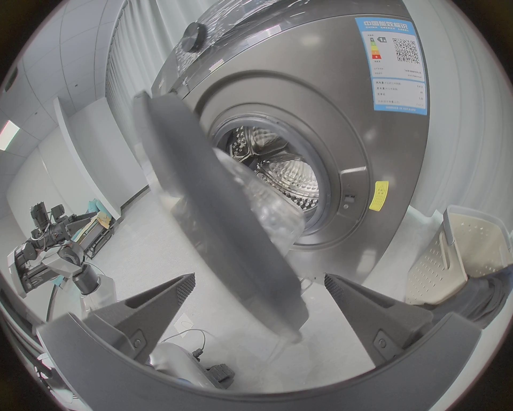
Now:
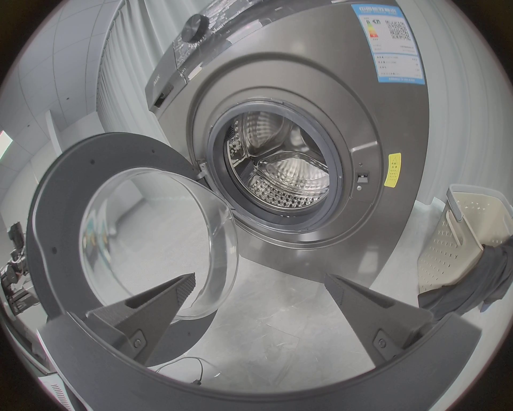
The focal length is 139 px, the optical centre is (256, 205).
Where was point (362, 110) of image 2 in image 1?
[354, 136]
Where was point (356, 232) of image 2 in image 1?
[342, 243]
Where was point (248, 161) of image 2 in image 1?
[252, 159]
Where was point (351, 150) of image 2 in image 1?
[340, 172]
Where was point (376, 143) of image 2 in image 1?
[365, 168]
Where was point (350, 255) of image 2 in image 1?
[337, 261]
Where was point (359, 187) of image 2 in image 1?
[346, 205]
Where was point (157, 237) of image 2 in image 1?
[163, 223]
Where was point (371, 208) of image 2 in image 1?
[357, 225]
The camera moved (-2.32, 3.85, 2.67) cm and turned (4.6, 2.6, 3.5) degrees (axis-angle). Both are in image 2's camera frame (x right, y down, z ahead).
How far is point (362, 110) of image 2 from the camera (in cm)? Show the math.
Match in image 1: (354, 136)
Lens distortion: too large to triangulate
Estimated depth ≈ 12.8 cm
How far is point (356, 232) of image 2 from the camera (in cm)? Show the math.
Match in image 1: (342, 243)
Lens distortion: too large to triangulate
Estimated depth ≈ 25.0 cm
